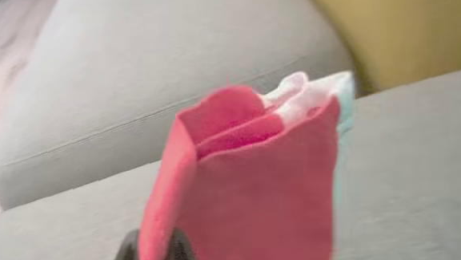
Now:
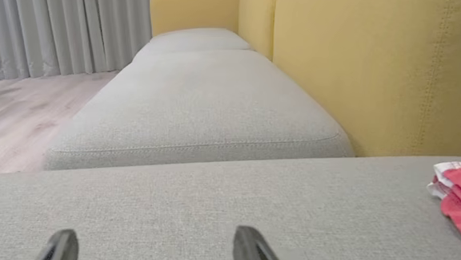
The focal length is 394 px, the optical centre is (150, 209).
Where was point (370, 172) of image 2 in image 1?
[345, 172]
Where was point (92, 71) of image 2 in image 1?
out of view
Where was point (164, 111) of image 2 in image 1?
[100, 73]
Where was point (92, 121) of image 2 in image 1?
[25, 110]
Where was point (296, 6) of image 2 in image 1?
out of view
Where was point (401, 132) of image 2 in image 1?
[402, 26]
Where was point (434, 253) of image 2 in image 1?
out of view
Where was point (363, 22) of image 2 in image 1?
out of view
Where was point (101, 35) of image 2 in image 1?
out of view
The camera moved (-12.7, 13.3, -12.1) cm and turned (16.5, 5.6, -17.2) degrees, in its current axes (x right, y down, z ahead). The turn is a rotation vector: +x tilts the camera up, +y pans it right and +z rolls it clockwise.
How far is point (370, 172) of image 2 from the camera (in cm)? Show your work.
Same point in image 1: (345, 172)
Lens distortion: small
Without the rotation = (345, 172) rotated by (-16.5, -5.6, 17.2) degrees = (290, 338)
Shift in y = 338 - 172 = 166 px
Pixels from centre = 338 - 209 = 129 px
Depth = (focal length * move down - pixels from centre * move ahead) / shift = (394 * 13.3 - 129 * (-12.1)) / 166 = (5240.2 - (-1560.9)) / 166 = 6801.1 / 166 = 41.0 cm
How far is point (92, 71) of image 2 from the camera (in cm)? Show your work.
Same point in image 1: out of view, so can't triangulate
Depth by eye ≈ 379.8 cm
